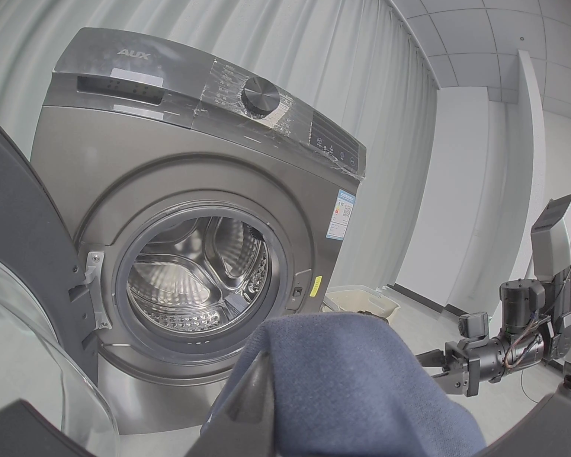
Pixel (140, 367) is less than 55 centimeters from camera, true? Yes.
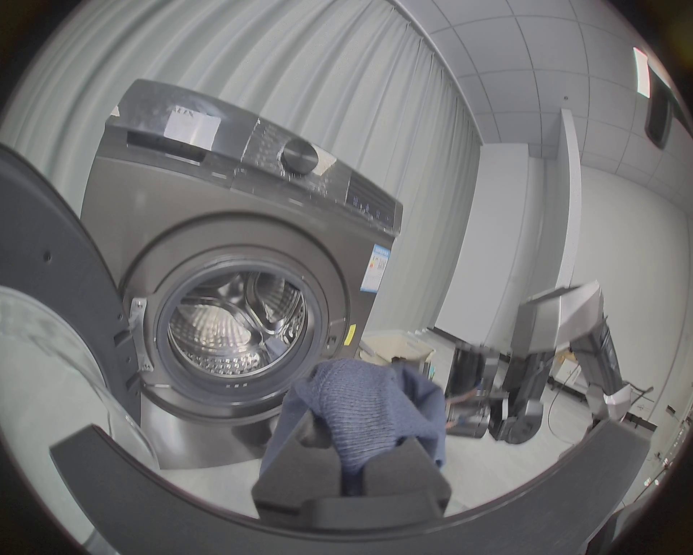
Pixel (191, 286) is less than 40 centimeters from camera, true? Yes.
